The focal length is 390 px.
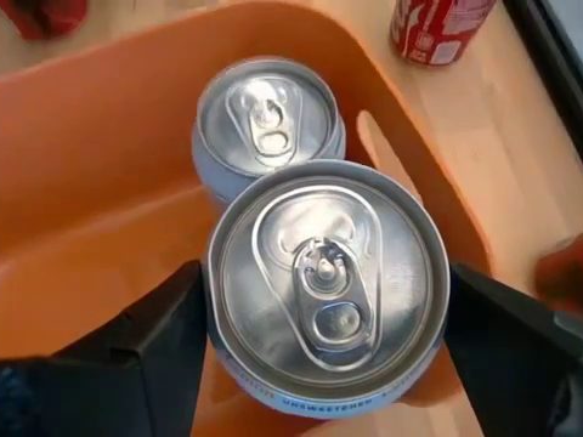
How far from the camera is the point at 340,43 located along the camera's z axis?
18.6 cm

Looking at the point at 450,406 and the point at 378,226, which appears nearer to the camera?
the point at 378,226

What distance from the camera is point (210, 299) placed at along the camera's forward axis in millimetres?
92

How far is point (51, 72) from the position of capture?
174 mm

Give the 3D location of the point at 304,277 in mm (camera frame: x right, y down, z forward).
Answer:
(3, 13, 90)

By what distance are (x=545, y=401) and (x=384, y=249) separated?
0.137 ft

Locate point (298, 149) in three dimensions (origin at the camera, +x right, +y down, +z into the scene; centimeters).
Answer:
(0.3, -2.6, 15.1)

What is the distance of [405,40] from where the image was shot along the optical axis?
0.991 feet

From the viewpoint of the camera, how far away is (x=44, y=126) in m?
0.194

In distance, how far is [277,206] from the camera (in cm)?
9.6

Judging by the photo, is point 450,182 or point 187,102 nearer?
point 450,182

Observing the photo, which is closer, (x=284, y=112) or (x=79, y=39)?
(x=284, y=112)

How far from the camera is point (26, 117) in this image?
0.609 ft

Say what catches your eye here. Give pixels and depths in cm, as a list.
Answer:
- silver soda can (323,285): 9.0 cm

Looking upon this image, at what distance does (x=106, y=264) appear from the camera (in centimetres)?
26.1

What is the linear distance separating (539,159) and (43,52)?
40.1 cm

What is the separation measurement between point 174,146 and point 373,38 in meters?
0.196

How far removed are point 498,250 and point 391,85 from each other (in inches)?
6.20
